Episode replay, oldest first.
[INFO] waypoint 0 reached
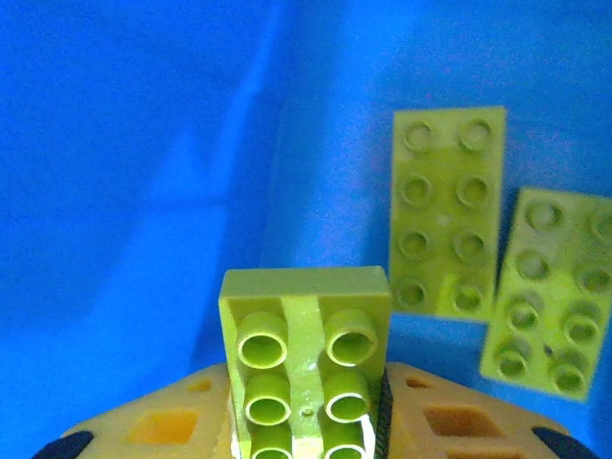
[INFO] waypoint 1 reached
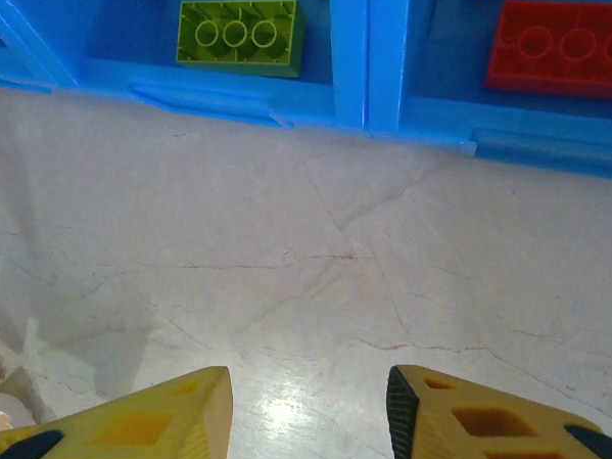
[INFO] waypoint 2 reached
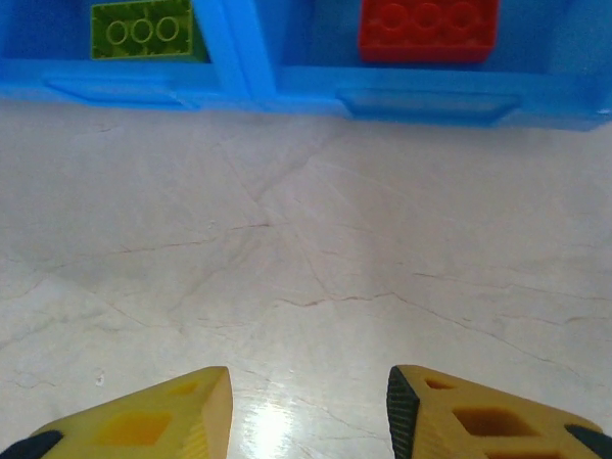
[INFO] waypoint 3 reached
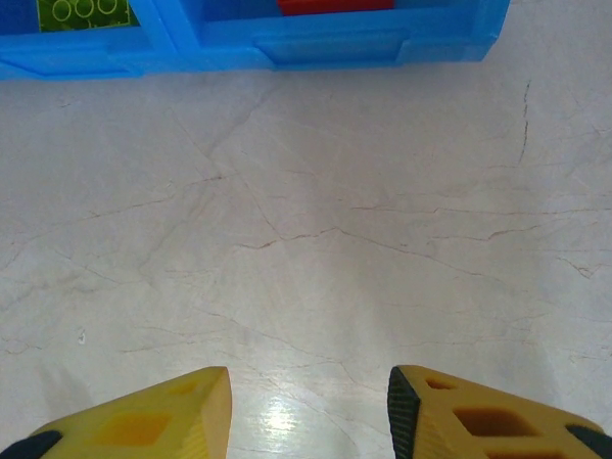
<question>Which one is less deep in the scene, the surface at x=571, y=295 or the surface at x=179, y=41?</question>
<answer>surface at x=179, y=41</answer>
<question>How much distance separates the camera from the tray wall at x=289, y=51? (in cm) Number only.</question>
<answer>20.5</answer>
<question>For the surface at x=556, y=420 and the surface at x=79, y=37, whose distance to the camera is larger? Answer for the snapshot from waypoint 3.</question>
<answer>surface at x=79, y=37</answer>
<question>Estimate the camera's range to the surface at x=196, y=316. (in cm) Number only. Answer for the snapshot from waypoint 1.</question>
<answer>24.6</answer>
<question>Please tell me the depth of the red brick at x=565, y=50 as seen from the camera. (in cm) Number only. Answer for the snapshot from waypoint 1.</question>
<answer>16.8</answer>
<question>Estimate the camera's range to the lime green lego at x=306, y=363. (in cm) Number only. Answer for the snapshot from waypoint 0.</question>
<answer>7.8</answer>
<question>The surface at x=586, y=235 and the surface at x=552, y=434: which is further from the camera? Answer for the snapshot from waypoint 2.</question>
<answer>surface at x=586, y=235</answer>
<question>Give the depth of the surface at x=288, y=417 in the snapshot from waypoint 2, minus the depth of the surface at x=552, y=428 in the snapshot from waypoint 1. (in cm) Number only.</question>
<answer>18.1</answer>
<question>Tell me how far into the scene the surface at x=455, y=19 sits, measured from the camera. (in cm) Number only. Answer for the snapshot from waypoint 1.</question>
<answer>19.6</answer>
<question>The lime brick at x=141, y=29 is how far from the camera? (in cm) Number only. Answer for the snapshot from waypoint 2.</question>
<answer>22.9</answer>
